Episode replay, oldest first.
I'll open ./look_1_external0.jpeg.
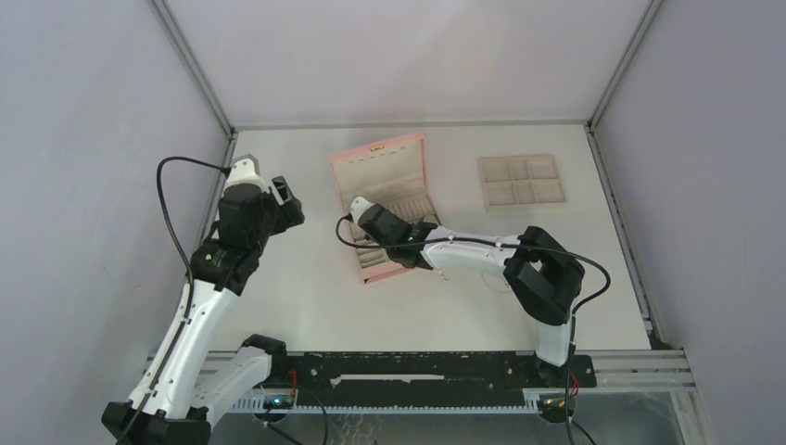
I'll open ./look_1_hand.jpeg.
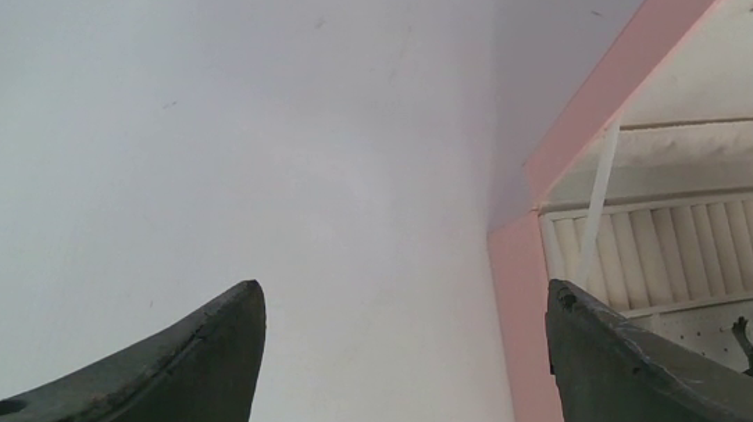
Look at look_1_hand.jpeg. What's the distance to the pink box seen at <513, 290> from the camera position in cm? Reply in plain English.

Looks like 38.0 centimeters.

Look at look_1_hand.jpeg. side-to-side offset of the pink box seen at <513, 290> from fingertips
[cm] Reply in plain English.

6.8 centimeters right to line up with the pink box seen at <513, 290>.

